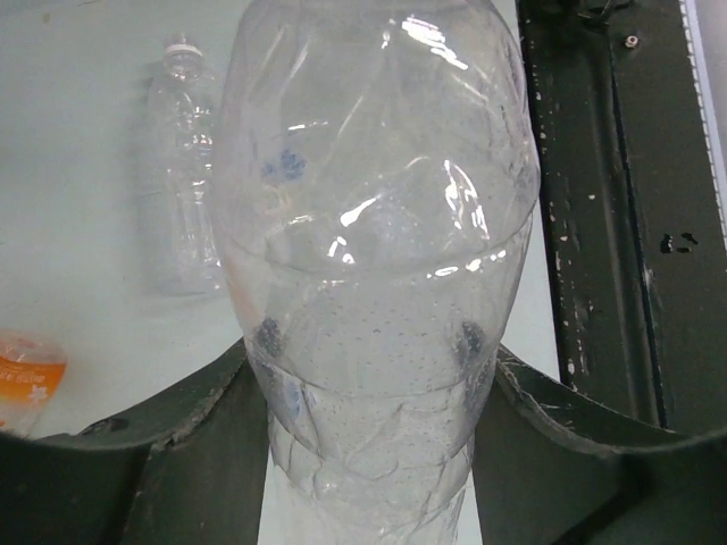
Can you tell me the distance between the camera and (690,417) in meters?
0.324

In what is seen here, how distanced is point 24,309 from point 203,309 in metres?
0.163

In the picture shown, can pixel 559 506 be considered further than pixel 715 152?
No

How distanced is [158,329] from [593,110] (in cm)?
38.7

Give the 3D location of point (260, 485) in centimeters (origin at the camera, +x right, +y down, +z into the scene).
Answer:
(-2.3, 4.8, 11.1)

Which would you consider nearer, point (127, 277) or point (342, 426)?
point (342, 426)

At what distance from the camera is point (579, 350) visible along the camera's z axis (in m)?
0.346

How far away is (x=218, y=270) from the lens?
1.316 feet

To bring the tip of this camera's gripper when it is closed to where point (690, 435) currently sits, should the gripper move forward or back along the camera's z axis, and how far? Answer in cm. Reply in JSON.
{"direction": "forward", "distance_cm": 17.3}

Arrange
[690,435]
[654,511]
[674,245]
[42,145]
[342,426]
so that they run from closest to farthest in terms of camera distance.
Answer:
[654,511] → [342,426] → [690,435] → [674,245] → [42,145]

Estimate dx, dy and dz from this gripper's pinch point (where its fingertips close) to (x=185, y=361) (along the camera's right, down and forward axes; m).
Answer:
(-0.145, 0.053, 0.245)

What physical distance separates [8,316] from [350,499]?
0.451 metres

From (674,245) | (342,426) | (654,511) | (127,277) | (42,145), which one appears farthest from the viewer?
(42,145)

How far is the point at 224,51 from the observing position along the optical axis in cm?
43.5

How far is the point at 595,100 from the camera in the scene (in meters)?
0.372

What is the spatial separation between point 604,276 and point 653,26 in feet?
0.673

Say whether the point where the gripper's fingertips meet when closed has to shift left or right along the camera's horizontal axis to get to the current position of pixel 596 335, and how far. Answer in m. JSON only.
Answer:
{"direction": "right", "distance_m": 0.166}

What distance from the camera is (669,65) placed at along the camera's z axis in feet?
1.201

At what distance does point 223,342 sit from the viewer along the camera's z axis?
1.285 ft

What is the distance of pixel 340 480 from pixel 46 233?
446mm

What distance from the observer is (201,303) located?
40.0cm

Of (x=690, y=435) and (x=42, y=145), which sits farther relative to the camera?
(x=42, y=145)

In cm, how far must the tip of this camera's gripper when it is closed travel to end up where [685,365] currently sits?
29.0

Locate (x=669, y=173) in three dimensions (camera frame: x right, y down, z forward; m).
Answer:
(0.228, -0.074, 0.353)

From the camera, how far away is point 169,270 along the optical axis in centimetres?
40.9

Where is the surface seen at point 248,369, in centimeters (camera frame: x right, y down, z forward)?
(-2.5, 2.1, 10.6)

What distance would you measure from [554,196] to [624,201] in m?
0.050
